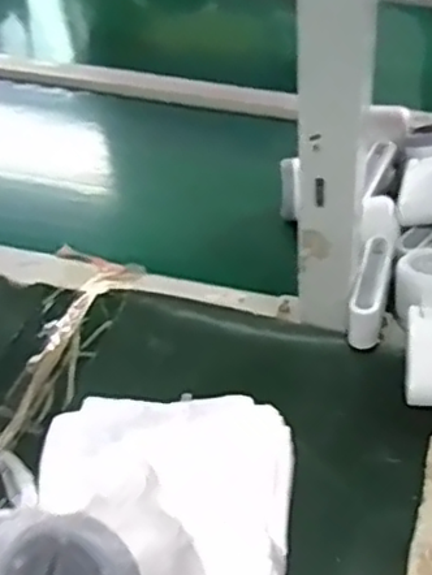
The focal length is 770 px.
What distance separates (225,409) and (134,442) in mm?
65

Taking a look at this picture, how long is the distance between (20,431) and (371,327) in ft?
0.90

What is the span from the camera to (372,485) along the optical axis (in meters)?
0.52

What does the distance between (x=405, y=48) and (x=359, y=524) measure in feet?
2.96

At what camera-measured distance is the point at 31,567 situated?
28.1cm

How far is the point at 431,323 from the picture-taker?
1.851 feet

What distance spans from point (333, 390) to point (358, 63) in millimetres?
243

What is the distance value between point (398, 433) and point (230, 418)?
0.13m

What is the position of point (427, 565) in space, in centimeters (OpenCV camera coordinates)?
(13.6, 17.9, 47.0)

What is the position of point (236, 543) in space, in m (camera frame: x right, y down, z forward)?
(0.012, 0.153, 0.450)

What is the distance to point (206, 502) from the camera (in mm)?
471

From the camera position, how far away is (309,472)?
527 millimetres

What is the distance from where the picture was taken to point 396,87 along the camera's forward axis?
1241 mm

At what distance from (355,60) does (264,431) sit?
9.74 inches

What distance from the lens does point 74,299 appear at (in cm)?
67.7

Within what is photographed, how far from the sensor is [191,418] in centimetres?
52.1

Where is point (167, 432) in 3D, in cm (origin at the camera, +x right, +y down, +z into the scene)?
(-3.2, 9.7, 51.4)

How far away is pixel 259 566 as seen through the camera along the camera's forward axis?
443mm
